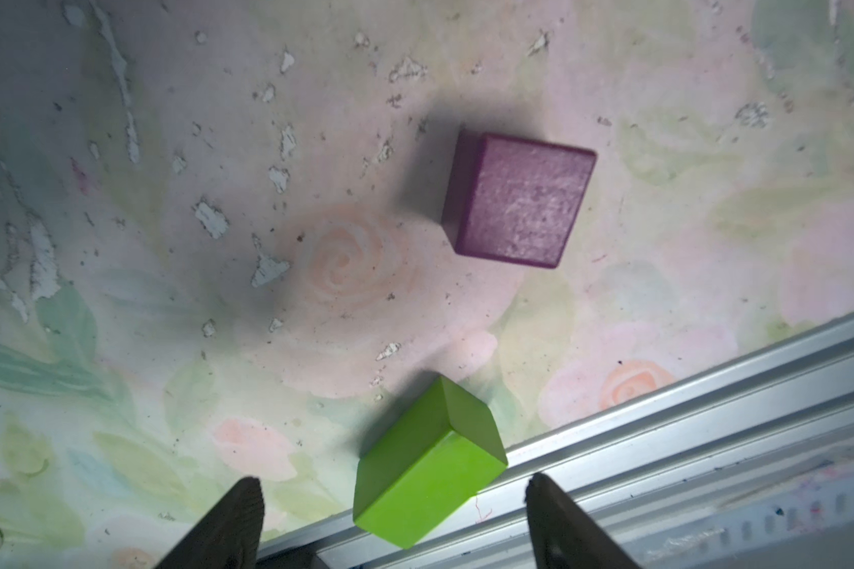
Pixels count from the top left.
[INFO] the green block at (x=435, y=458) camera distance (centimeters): 11.9
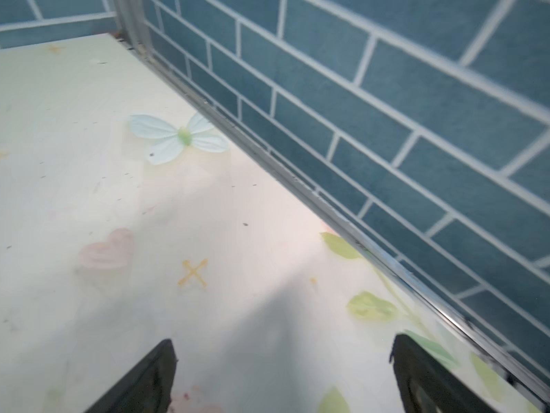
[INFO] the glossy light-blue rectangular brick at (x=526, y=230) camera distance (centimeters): 17.2
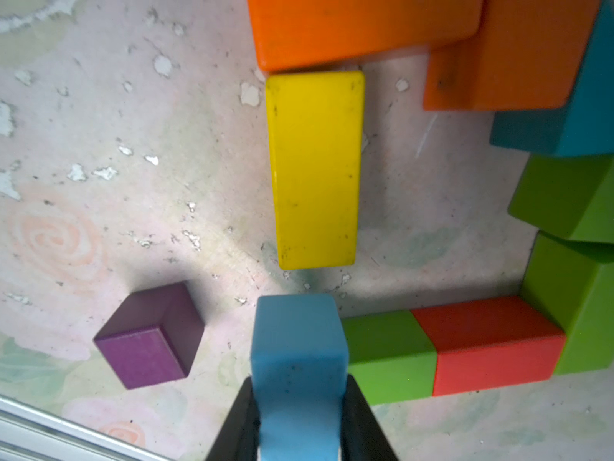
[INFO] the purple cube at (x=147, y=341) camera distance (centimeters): 10.2
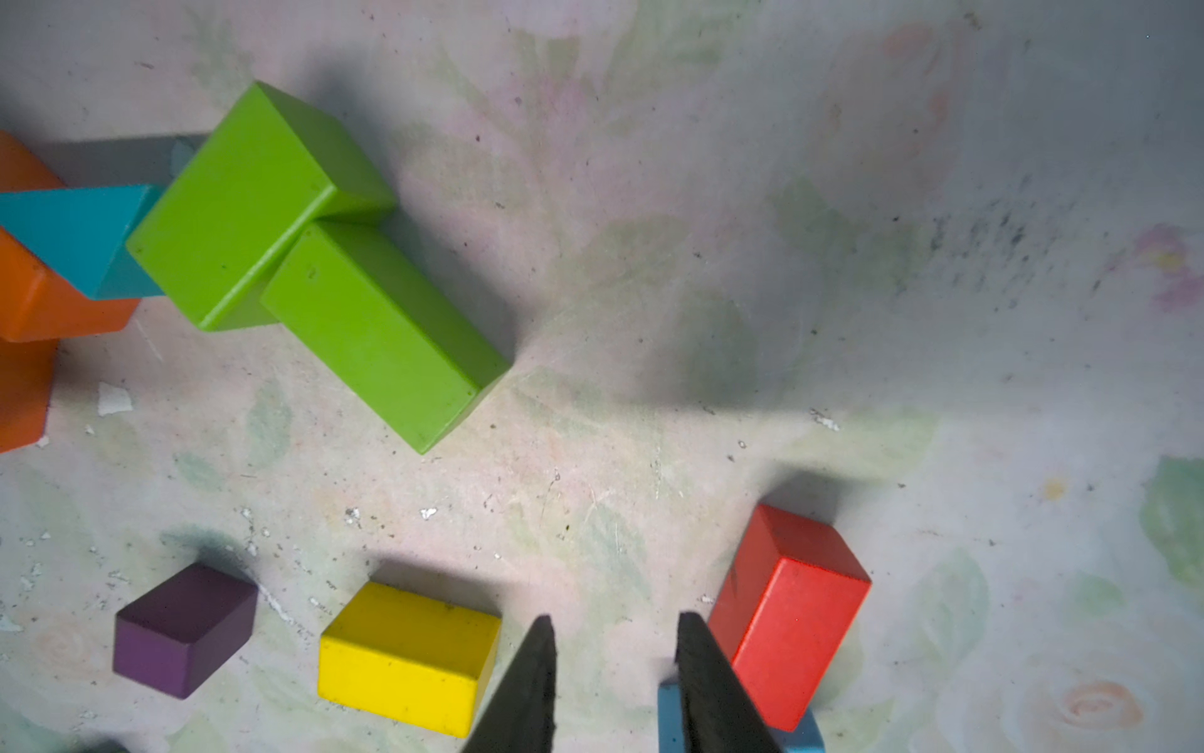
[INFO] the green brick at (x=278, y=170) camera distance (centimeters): 10.9
